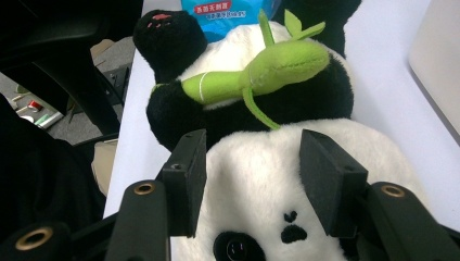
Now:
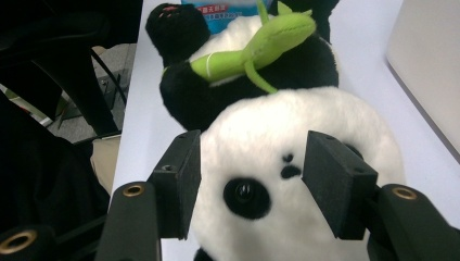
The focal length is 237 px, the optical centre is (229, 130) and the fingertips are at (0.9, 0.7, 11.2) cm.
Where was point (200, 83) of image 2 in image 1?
[191, 107]
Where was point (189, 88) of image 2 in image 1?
[178, 115]
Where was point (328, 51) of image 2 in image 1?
[342, 75]
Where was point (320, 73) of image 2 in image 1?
[330, 100]
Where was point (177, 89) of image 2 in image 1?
[165, 116]
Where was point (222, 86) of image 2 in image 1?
[218, 110]
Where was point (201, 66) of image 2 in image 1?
[193, 88]
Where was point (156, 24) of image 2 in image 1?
[144, 36]
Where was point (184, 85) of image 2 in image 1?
[173, 111]
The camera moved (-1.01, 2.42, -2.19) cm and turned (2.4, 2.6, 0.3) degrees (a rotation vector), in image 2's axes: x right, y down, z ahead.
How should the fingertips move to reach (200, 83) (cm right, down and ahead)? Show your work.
Match in image 1: (191, 107)
Lens distortion: small
With the camera's turn undone = (191, 107) rotated by (-2.4, -2.6, -0.3) degrees = (180, 117)
Parallax in y = 117 - 83 = 34 px
Pixels from centre = 117 - 130 = -13 px
Depth = (focal length * move down - pixels from centre * move ahead) / parallax = (237 * 2.42 - (-13) * (-2.19)) / 34 = (573.54 - 28.47) / 34 = 545.07 / 34 = 16.0 cm
Right of the camera = (x - centre x) * depth / focal length = (200 - 229) * 16.0 / 237 = -2.0 cm
Down from the camera = (y - centre y) * depth / focal length = (83 - 130) * 16.0 / 237 = -3.2 cm
Offset = (right, down, depth) - fingertips = (-2.0, -3.2, 16.0) - (0.9, 0.7, 11.2) = (-2.9, -3.9, 4.8) cm
Between the fingers? no
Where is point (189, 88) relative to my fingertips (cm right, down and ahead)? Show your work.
Match in image 1: (178, 115)
Lens distortion: small
With the camera's turn undone = (178, 115) rotated by (-2.4, -2.6, -0.3) degrees = (167, 125)
Parallax in y = 125 - 88 = 37 px
Pixels from centre = 125 - 130 = -5 px
Depth = (focal length * move down - pixels from centre * move ahead) / parallax = (237 * 2.42 - (-5) * (-2.19)) / 37 = (573.54 - 10.95) / 37 = 562.59 / 37 = 15.2 cm
Right of the camera = (x - centre x) * depth / focal length = (189 - 229) * 15.2 / 237 = -2.6 cm
Down from the camera = (y - centre y) * depth / focal length = (88 - 130) * 15.2 / 237 = -2.7 cm
Offset = (right, down, depth) - fingertips = (-2.6, -2.7, 15.2) - (0.9, 0.7, 11.2) = (-3.5, -3.4, 4.0) cm
Between the fingers? no
